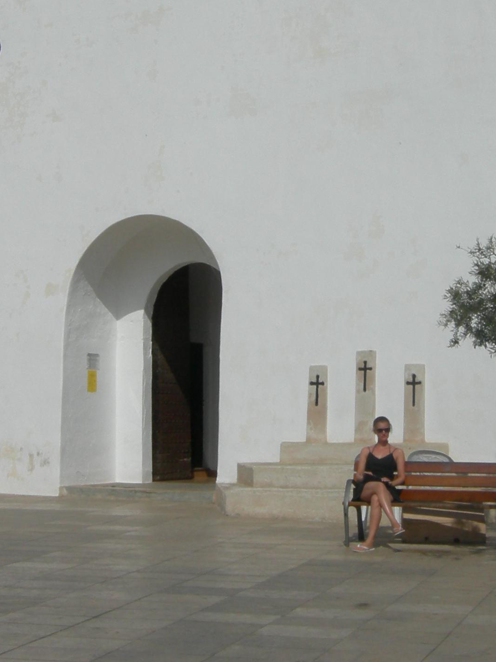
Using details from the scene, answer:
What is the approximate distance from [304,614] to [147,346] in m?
9.21

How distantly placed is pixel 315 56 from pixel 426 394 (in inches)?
154

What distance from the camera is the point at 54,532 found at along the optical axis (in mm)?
12722

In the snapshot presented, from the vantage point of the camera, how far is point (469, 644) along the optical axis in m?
7.54

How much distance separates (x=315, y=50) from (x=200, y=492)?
516cm

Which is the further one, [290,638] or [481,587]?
[481,587]

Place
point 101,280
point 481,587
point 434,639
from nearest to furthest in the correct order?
point 434,639 → point 481,587 → point 101,280

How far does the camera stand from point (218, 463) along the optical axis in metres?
15.6

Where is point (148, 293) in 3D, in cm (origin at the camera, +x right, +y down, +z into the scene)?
(-122, -47, 1724)

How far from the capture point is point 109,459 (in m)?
17.3

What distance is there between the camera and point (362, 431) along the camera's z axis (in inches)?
568

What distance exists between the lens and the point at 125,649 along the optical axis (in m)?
7.55

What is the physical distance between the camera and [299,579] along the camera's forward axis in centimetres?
981

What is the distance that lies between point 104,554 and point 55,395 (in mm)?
5638

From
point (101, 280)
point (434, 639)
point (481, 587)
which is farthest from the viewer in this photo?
point (101, 280)

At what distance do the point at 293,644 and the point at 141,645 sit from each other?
32.1 inches

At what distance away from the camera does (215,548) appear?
11414 millimetres

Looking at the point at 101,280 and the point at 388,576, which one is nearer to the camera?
the point at 388,576

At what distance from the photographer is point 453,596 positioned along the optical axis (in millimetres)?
9056

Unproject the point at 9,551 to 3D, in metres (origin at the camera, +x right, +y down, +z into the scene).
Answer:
(-1.90, 1.75, 11.42)

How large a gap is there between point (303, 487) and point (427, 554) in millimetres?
2747

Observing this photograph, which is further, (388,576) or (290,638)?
(388,576)

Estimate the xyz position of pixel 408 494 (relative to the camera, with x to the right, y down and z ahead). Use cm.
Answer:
(130, 132, 1131)
